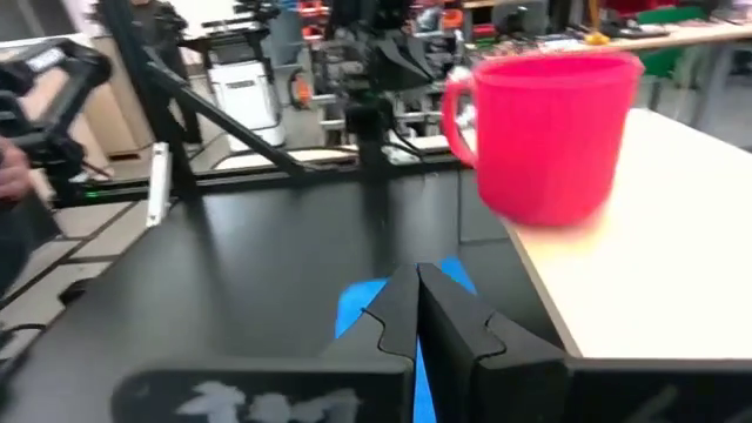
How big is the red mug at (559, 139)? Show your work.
Real span ≈ 11.5 cm
Endpoints: (448, 139), (620, 139)
Span in pixels = 620 − 448 = 172 px
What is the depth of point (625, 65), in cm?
20.1
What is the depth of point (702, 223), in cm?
22.1
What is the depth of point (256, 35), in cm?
332.2
